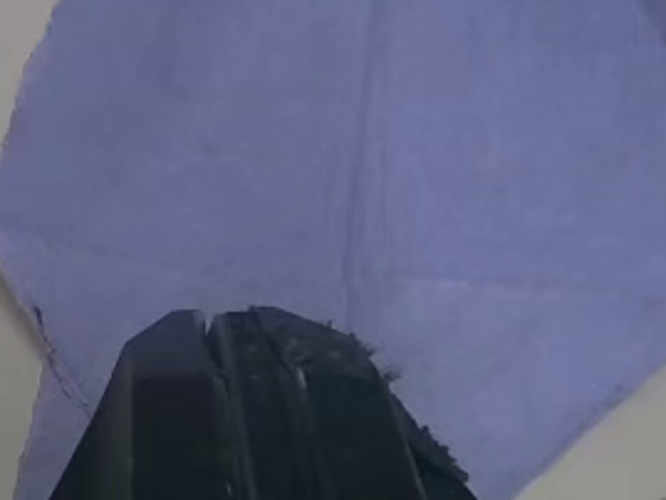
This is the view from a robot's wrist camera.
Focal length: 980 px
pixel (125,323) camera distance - 0.10 m
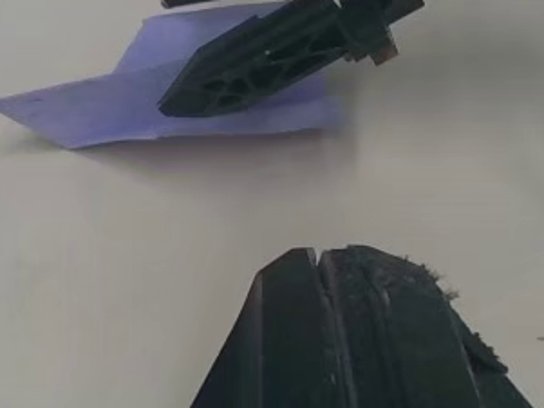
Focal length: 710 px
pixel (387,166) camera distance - 0.28 m
